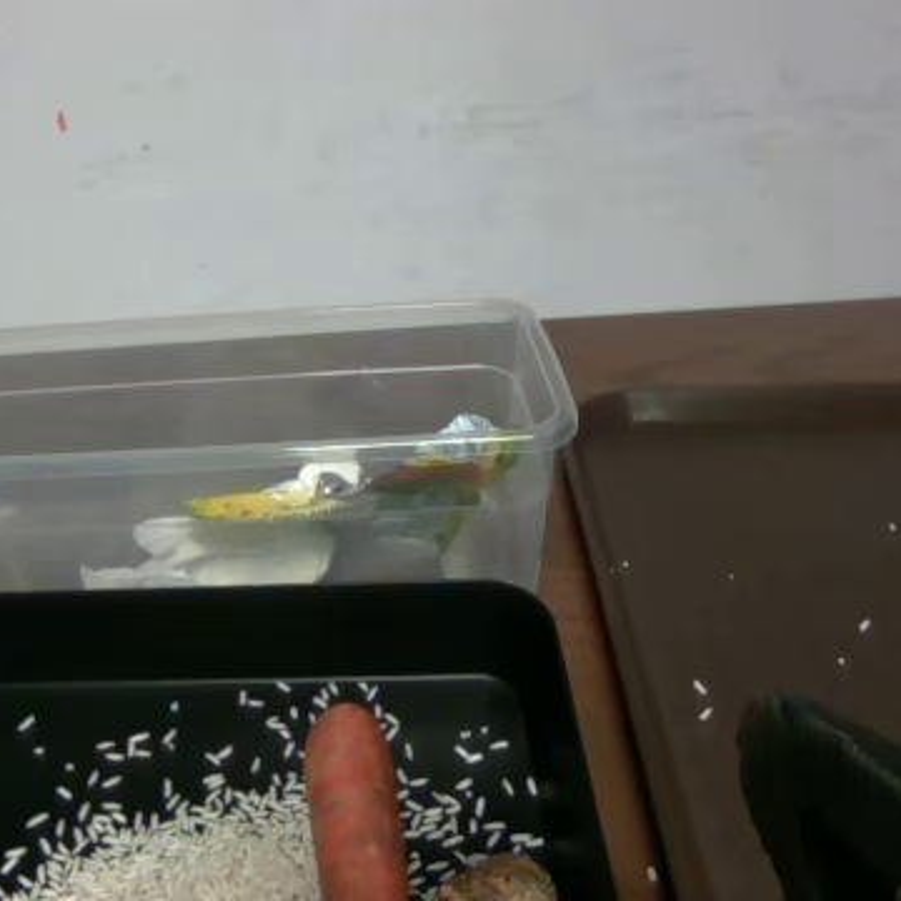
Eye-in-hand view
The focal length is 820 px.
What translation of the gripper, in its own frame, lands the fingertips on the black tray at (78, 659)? left: 11.1 cm, down: 14.4 cm and forward: 18.2 cm
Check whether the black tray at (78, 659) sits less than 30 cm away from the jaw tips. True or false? true
